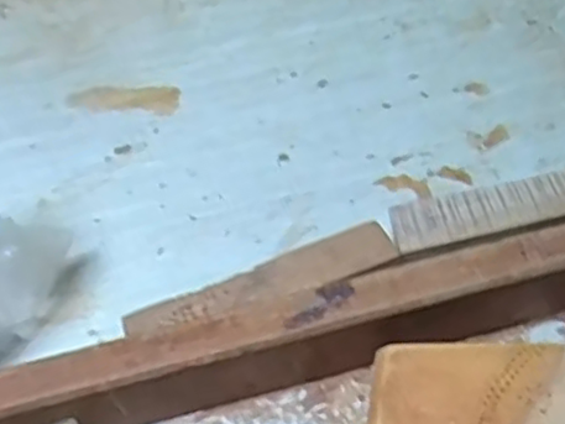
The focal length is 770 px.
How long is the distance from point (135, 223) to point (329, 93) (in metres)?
0.210

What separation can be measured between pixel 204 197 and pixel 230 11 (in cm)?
29.2

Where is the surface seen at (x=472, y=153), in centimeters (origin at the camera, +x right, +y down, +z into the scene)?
(15.1, -4.7, 60.0)

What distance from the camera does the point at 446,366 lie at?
41.1 centimetres

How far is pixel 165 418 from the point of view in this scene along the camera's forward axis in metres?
0.466

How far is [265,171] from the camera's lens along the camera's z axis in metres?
0.639

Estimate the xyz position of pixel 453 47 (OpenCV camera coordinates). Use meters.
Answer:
(0.161, -0.155, 0.721)

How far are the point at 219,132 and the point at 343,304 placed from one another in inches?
11.20

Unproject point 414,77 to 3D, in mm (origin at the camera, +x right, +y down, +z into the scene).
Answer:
(121, -122, 698)

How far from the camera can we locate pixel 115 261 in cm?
59.8

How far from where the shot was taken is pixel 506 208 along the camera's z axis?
51.5 centimetres

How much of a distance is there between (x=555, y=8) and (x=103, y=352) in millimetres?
539

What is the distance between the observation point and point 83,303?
22.60 inches

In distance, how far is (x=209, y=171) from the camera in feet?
2.150

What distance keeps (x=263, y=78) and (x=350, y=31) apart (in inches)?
4.18

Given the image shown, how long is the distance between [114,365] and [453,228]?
0.751ft

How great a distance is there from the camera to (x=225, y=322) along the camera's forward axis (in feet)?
1.520

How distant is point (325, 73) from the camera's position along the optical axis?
734mm
